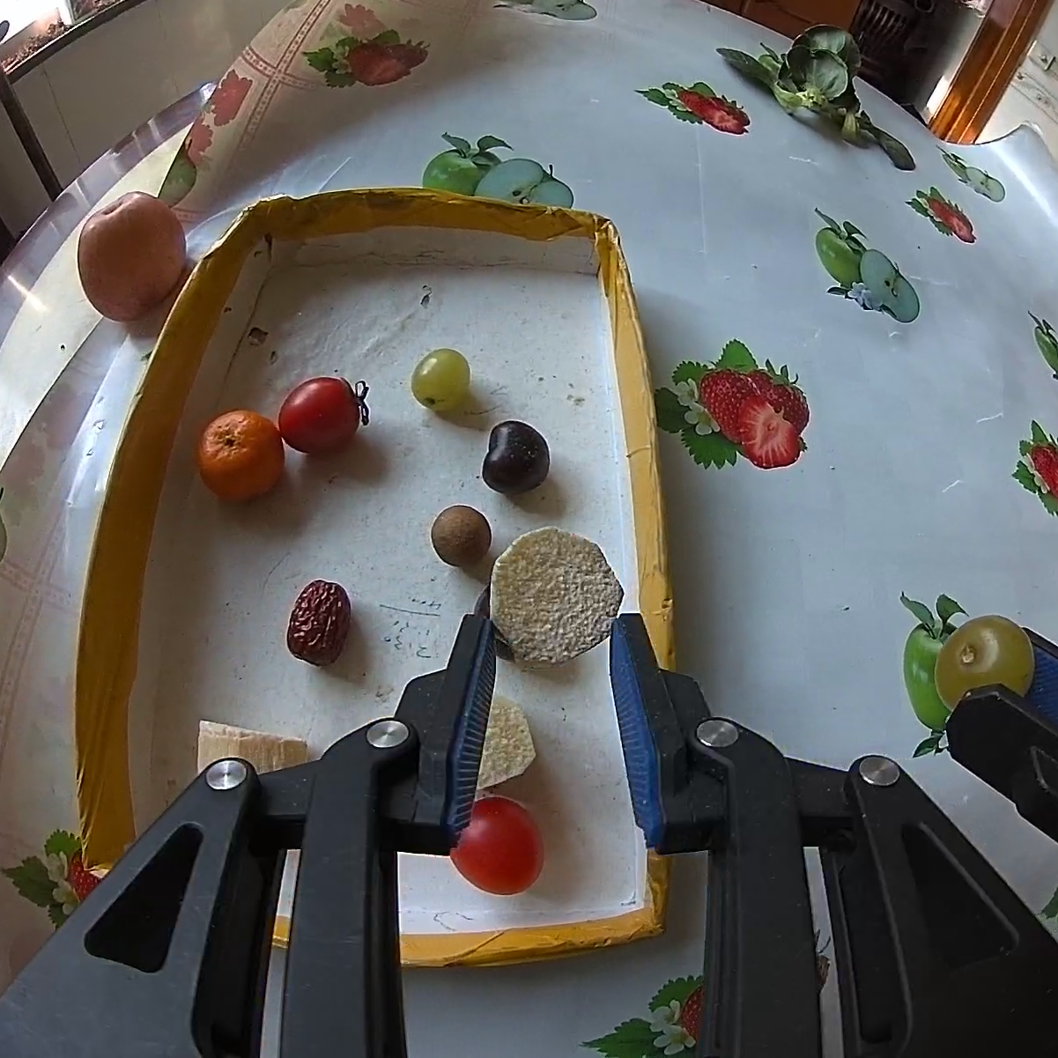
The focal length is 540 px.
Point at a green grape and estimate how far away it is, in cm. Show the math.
Pixel: (442, 375)
Opposite edges: (433, 409), (448, 349)
Apparent span = sqrt((448 - 433)^2 + (409 - 349)^2) = 62 px
Physical span: about 2.5 cm
Depth = focal length * physical span / apparent span = 540 * 2.5 / 62 = 21.8 cm
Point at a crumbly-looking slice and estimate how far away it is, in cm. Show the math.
Pixel: (555, 595)
Opposite edges: (520, 537), (584, 651)
Apparent span = sqrt((584 - 520)^2 + (651 - 537)^2) = 131 px
Physical span: about 2.9 cm
Depth = focal length * physical span / apparent span = 540 * 2.9 / 131 = 12.0 cm
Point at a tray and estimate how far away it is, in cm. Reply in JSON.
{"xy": [349, 284], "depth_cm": 24.6}
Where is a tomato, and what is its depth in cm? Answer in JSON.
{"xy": [496, 853], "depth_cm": 13.0}
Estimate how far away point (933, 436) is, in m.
0.26
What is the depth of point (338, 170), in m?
0.28
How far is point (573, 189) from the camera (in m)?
0.29
